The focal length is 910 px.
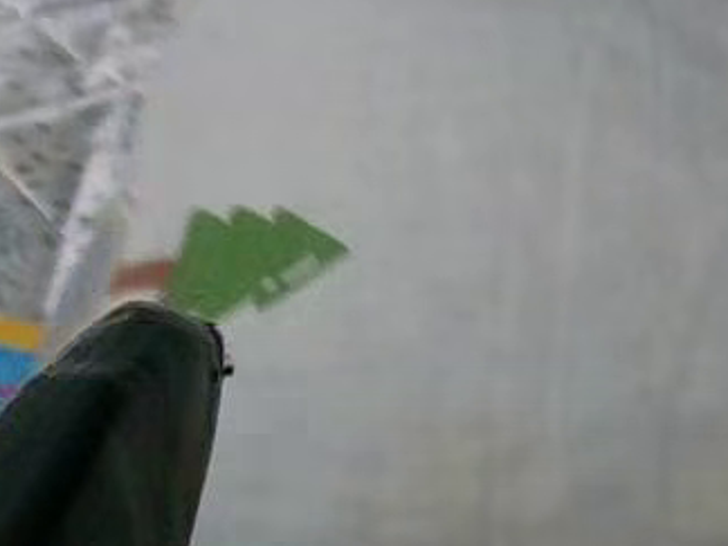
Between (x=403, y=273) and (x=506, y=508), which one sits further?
(x=403, y=273)

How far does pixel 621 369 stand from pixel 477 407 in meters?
0.03

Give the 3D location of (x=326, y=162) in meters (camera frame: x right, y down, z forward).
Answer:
(-0.009, -0.027, 0.228)

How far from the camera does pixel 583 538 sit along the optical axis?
6.46 inches

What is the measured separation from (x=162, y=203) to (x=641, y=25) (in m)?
0.14

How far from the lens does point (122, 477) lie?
7.3cm

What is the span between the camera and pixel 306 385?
0.614 feet

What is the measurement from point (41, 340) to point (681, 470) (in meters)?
0.28

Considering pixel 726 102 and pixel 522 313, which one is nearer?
pixel 522 313

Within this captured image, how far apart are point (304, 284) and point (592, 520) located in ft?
0.26

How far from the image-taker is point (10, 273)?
0.41 metres

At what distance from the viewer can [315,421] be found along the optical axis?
0.18m

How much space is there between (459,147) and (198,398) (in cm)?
13.5

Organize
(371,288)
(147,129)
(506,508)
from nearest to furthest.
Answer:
1. (506,508)
2. (371,288)
3. (147,129)

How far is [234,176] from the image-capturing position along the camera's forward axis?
23.8cm

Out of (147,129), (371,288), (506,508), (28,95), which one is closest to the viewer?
(506,508)

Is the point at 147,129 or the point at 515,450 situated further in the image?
the point at 147,129

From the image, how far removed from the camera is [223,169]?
0.798 ft

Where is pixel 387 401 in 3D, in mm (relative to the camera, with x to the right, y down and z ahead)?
(5, 25, 181)

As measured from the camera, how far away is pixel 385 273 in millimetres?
198

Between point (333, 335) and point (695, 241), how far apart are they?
79 mm

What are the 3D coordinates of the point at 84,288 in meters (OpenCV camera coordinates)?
(-0.119, 0.007, 0.406)

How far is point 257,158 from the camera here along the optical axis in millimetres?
240
